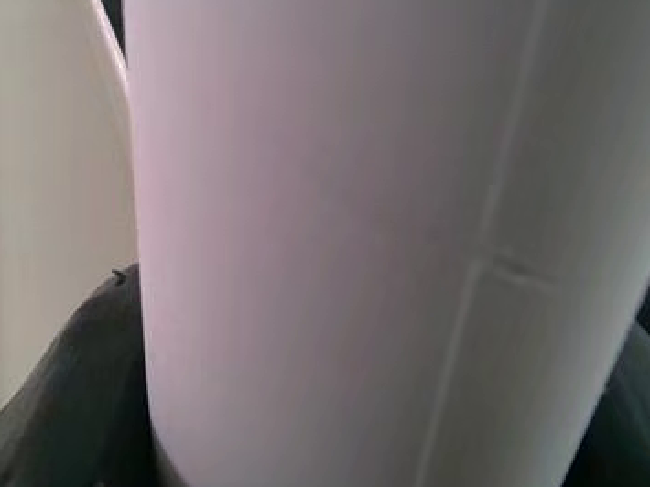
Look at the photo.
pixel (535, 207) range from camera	55 millimetres
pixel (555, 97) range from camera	50 millimetres
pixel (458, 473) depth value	56 millimetres
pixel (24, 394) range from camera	63 millimetres
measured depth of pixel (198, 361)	55 millimetres
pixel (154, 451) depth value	63 millimetres
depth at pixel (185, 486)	61 millimetres
